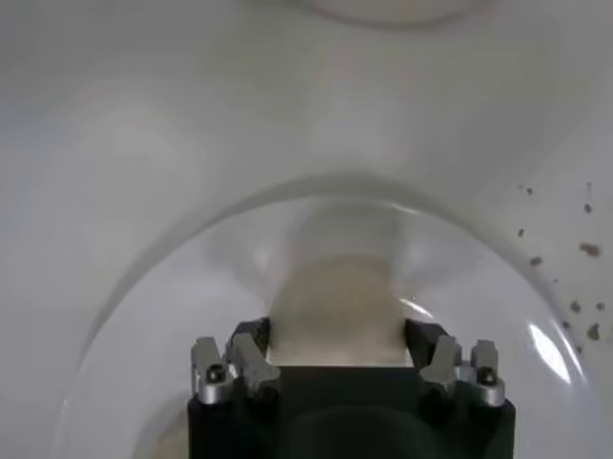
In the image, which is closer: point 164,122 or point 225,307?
point 225,307

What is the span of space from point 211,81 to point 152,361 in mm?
187

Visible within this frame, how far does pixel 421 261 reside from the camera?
0.263 m

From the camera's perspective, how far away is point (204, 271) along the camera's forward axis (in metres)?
0.253

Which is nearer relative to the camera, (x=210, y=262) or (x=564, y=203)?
(x=210, y=262)

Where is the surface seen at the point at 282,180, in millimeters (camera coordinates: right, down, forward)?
(-16, -33, 278)

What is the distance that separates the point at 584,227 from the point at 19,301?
373mm

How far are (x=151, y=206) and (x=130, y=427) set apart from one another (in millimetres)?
133

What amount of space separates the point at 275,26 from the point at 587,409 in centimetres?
32.9

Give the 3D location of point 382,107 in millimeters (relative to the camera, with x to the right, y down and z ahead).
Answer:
(54, -85, 290)

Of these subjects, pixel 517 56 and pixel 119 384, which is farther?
pixel 517 56

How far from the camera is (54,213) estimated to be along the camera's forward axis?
0.878 ft

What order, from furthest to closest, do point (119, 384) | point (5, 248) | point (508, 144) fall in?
point (508, 144) > point (5, 248) > point (119, 384)

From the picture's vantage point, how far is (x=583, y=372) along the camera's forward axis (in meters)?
0.261

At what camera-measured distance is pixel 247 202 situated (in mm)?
274

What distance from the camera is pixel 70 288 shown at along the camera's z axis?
10.21 inches

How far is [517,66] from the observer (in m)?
0.300

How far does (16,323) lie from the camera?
254mm

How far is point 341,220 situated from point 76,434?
195mm

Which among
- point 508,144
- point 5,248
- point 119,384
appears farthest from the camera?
point 508,144

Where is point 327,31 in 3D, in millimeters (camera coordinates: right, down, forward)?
(16, -143, 300)

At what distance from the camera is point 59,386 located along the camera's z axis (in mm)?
249

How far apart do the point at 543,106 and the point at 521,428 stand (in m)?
0.221
